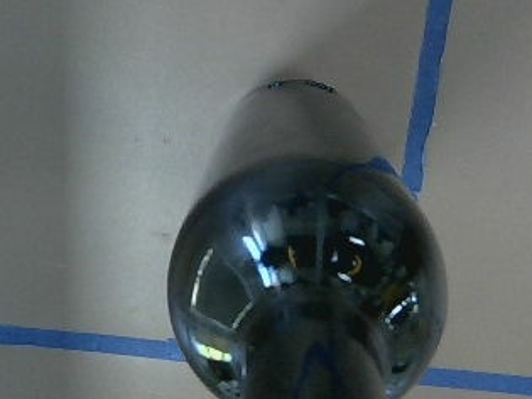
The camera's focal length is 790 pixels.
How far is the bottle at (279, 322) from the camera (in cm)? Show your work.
Real size ≈ 6.8 cm
Endpoints: (171, 322), (443, 322)
Size in pixels = 443 - 171 = 272 px
Depth = focal length × real size / size in pixels = 790 × 6.8 / 272 = 19.8 cm
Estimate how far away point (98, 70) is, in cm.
34.4
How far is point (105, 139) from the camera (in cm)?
35.2
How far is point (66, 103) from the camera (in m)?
0.349
